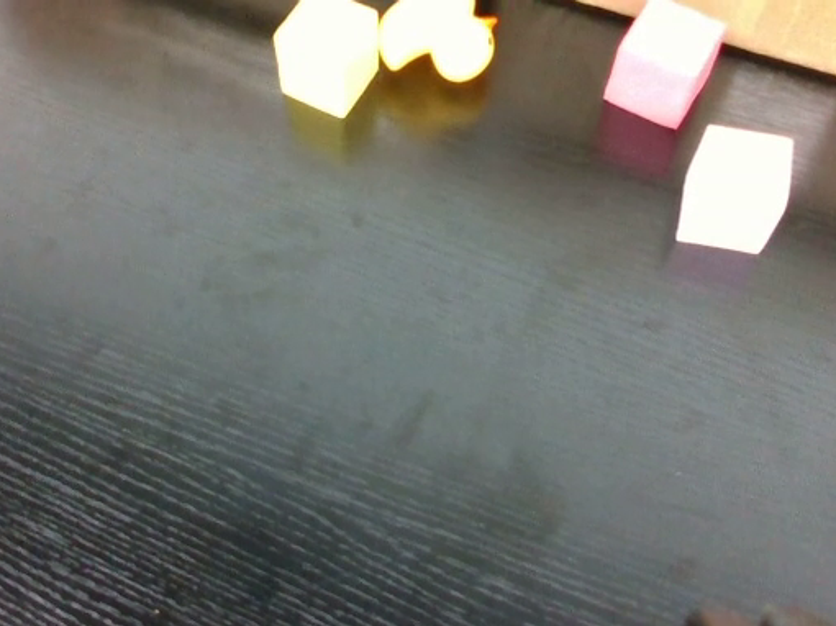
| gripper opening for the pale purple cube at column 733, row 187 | 44 mm. |
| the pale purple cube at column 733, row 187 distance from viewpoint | 427 mm. |
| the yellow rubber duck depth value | 489 mm. |
